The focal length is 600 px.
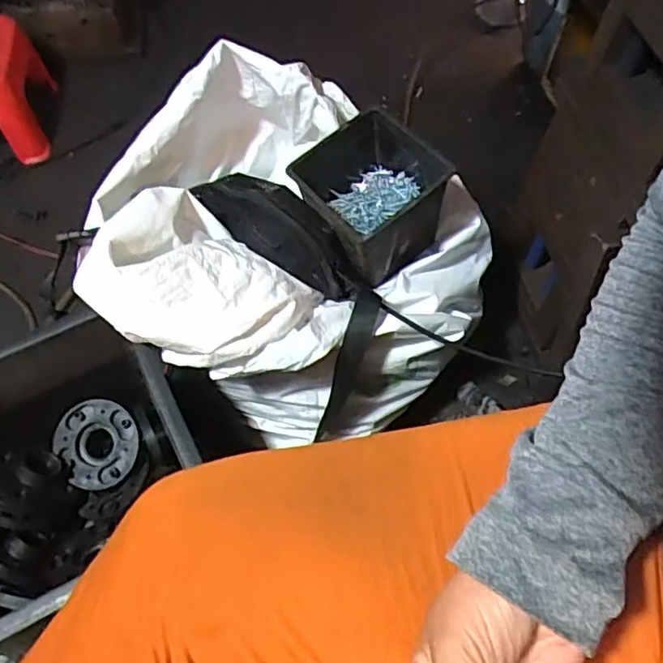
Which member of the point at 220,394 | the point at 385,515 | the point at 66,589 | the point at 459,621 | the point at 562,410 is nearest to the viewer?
the point at 459,621

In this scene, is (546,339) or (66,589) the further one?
(546,339)

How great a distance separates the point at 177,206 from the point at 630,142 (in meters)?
0.478

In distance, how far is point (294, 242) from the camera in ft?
1.990

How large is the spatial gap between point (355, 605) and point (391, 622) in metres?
0.023

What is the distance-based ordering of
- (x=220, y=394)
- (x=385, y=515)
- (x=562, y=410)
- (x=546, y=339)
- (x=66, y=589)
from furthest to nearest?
(x=546, y=339) > (x=220, y=394) > (x=66, y=589) > (x=385, y=515) > (x=562, y=410)

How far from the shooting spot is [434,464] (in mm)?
375

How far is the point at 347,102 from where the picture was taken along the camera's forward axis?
2.423 feet

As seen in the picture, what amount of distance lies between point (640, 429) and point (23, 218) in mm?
989

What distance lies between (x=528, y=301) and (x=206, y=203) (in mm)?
485

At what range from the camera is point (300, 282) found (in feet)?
2.010

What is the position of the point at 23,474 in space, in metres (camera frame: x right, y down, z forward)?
(-0.322, 0.150, 0.630)

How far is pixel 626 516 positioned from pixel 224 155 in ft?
1.962

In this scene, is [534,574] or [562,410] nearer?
[534,574]

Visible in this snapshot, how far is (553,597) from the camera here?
28.0cm

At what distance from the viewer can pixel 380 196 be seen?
678mm

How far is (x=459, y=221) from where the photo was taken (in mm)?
717

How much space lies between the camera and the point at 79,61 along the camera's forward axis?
49.07 inches

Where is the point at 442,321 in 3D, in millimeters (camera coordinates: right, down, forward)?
(119, -11, 647)

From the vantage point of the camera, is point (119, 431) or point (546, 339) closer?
point (119, 431)

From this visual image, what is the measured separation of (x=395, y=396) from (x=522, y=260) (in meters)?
0.333

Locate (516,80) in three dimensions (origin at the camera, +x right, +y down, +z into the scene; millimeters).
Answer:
(378, -512, 1230)

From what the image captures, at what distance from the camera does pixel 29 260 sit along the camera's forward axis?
0.976 metres
